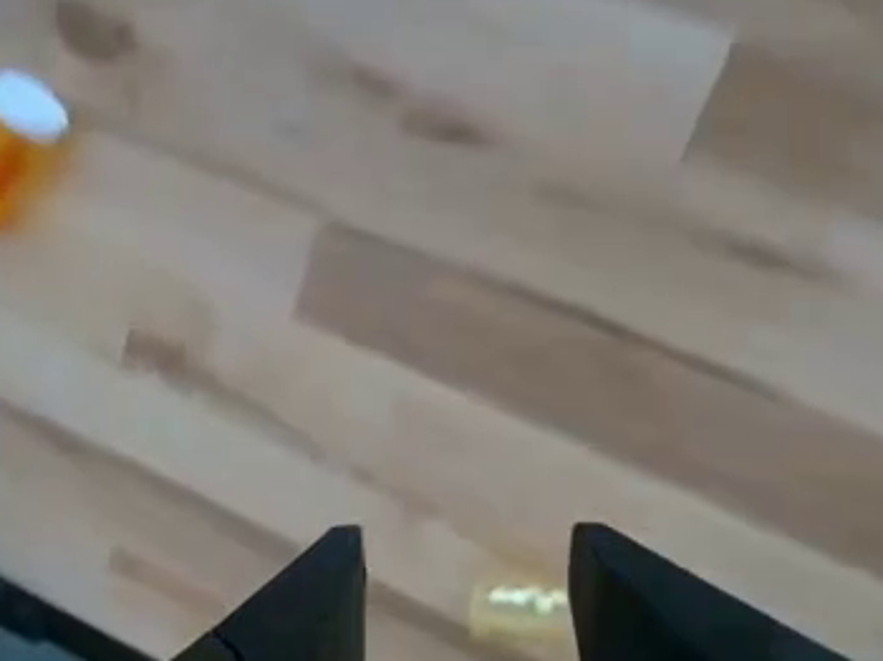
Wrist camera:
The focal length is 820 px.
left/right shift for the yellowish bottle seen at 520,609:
Right by 0.033 m
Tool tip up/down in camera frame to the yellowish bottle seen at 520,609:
Down
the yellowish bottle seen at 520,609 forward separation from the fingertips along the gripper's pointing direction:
0.167 m
